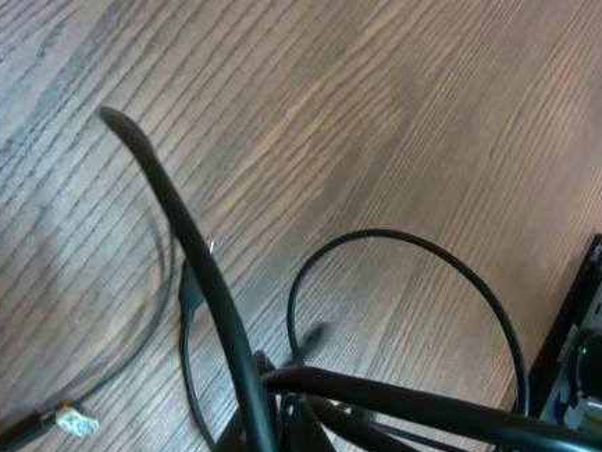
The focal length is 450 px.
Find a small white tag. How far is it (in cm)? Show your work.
Pixel: (79, 424)
Opposite edges: (56, 413), (95, 432)
Size in pixels = √((95 − 56)² + (432 − 413)²) = 43 px
Physical size ≈ 2.4 cm
Distance = focal length × physical size / size in pixels = 450 × 2.4 / 43 = 25.1 cm
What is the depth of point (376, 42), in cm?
33.5
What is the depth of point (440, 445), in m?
0.390
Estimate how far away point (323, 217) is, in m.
0.318
